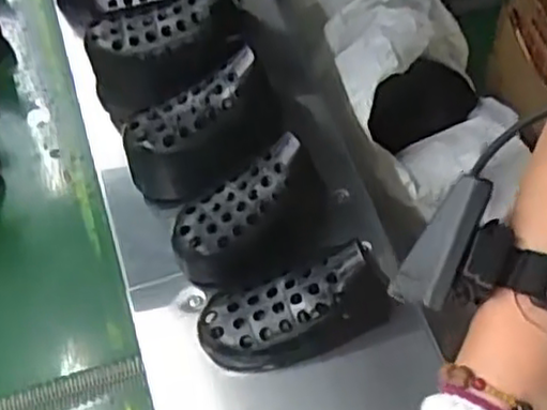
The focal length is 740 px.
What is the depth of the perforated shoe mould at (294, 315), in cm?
59.9
